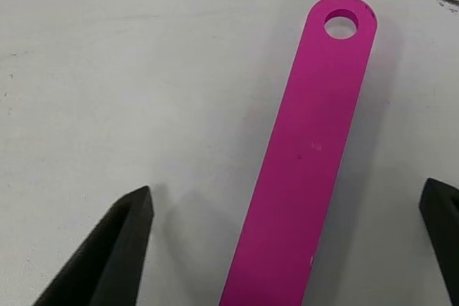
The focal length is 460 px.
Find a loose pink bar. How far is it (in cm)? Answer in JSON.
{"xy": [283, 224], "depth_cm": 11.9}
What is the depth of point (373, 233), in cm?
12.8
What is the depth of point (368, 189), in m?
0.13
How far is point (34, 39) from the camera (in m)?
0.15
